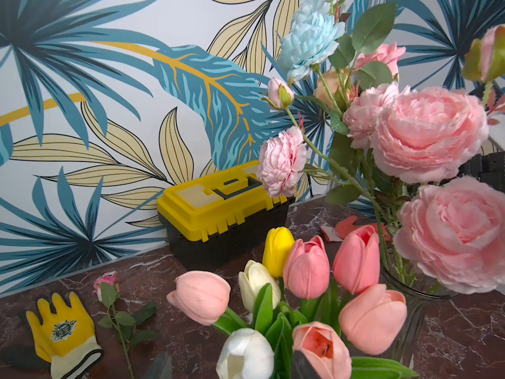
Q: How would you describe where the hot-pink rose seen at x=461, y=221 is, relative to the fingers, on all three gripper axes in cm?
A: 16.5 cm right / 0.6 cm up / 9.4 cm forward.
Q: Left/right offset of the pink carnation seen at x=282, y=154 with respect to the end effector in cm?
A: 5.9 cm right.
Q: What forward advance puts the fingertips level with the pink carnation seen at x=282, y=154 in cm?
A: Around 20.8 cm.
